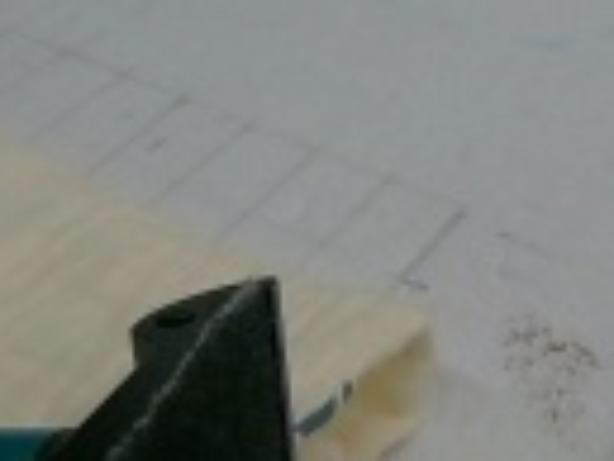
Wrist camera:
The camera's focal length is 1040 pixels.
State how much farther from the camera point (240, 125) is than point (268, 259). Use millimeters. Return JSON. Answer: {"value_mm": 34}
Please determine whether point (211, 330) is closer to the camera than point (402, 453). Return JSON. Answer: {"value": true}
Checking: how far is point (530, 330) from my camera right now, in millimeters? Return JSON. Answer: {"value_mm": 193}
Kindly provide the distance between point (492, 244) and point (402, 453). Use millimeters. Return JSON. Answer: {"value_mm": 54}
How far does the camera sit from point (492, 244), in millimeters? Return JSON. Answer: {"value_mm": 212}
